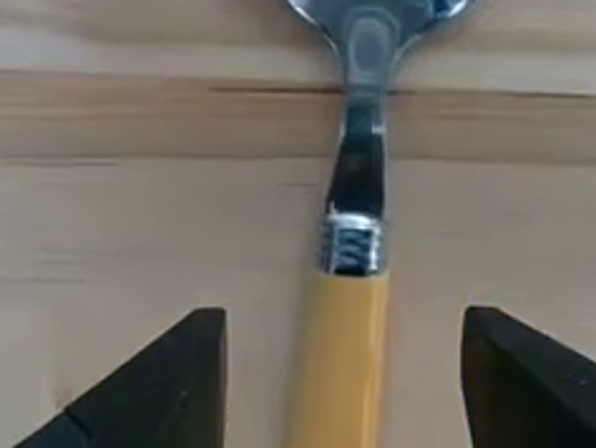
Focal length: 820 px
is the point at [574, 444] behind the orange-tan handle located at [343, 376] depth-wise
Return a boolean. false
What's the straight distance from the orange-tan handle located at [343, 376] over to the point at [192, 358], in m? It comes to 0.061m.
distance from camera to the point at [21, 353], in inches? 5.8in or so.
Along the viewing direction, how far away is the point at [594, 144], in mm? Depth: 135mm.
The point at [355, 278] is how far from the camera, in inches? 5.4in or so.
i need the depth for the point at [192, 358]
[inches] Estimated at 3.4in.
